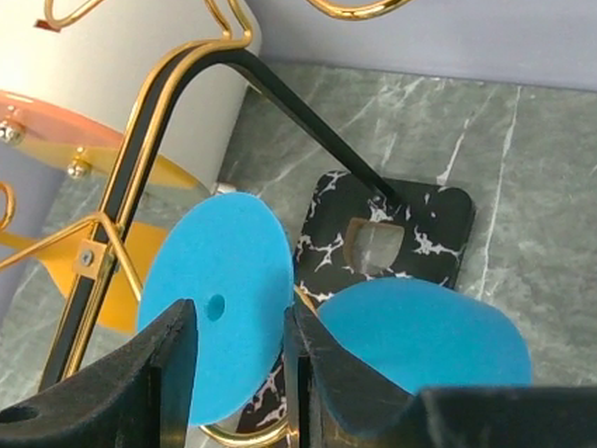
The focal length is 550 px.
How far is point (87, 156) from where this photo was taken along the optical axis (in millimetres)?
466

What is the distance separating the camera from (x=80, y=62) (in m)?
0.390

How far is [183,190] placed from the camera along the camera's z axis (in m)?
0.496

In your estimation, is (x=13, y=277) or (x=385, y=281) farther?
(x=13, y=277)

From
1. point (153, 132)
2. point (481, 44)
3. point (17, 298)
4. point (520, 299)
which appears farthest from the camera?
point (17, 298)

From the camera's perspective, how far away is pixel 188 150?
454 millimetres

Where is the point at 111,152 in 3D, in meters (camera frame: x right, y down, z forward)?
(-0.150, -0.057, 0.436)

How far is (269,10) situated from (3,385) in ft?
1.813

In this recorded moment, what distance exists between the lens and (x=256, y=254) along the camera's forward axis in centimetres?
17.3

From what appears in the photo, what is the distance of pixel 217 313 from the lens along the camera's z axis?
17.9 cm

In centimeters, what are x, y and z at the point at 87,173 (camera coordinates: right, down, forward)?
(-19.4, -4.6, 49.7)

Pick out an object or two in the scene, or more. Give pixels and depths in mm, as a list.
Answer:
- blue foot disc (222, 284): 177 mm

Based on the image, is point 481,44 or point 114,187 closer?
point 114,187

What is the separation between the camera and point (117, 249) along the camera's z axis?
0.221 metres

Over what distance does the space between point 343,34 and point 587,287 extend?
0.292 metres

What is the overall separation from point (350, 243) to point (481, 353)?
21.5cm

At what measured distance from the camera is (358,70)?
547mm

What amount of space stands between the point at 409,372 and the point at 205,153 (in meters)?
0.300
